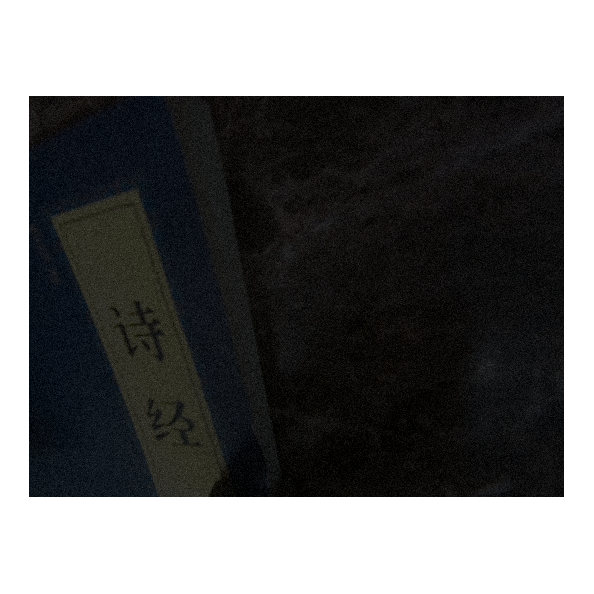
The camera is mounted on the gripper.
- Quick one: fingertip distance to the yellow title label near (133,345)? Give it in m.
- ~0.055 metres
